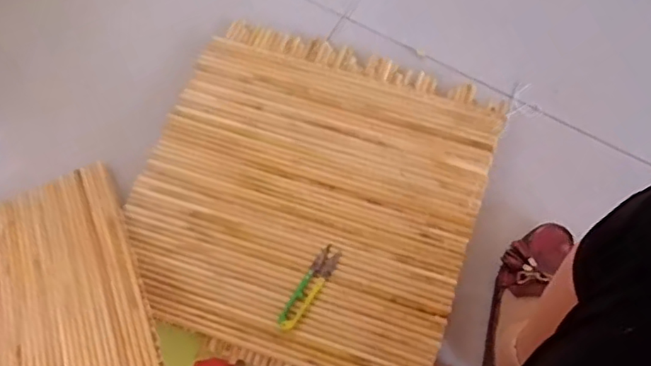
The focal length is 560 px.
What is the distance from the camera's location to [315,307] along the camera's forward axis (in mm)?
698

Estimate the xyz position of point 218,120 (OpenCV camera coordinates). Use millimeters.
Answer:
(-151, -88, 784)

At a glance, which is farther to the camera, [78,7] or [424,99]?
[78,7]

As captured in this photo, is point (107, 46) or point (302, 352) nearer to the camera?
point (302, 352)

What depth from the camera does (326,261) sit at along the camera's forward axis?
716 mm

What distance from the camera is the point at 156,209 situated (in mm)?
738

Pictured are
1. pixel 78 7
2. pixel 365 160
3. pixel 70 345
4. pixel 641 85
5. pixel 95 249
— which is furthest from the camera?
pixel 78 7

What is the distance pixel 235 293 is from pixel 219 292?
2.1 centimetres

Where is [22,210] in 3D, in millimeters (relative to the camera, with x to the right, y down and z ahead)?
(-404, 36, 743)

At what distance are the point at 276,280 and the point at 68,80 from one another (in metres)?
2.230

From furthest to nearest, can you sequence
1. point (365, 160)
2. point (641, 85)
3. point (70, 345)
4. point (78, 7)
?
point (78, 7) > point (641, 85) > point (365, 160) > point (70, 345)

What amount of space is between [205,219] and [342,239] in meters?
0.184

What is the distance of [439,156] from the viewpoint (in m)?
0.757

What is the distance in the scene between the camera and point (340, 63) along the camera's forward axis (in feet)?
2.688

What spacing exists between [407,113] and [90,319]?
483 mm

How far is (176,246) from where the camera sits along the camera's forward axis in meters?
0.729

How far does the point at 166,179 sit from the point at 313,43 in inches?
11.57

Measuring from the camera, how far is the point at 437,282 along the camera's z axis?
0.706 meters

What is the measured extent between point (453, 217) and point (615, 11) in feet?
2.314

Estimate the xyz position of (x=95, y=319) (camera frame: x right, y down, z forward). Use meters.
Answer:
(-0.264, 0.157, 0.637)

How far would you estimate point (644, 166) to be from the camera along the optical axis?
75.1cm

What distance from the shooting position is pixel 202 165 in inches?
29.92
